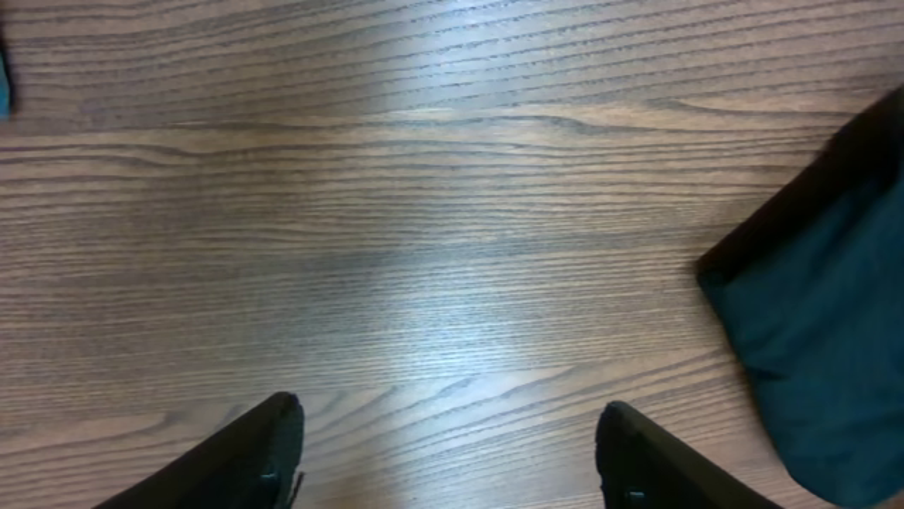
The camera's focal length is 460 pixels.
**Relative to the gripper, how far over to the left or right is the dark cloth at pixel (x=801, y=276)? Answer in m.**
0.225 m to the right to line up with the dark cloth at pixel (x=801, y=276).

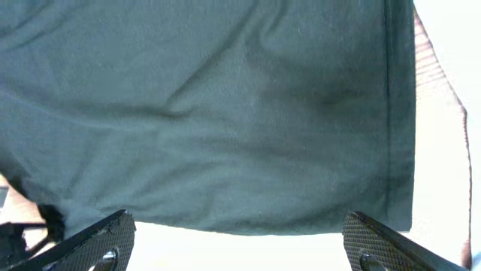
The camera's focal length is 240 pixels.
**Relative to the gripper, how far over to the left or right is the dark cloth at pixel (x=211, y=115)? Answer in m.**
0.029 m to the left to line up with the dark cloth at pixel (x=211, y=115).

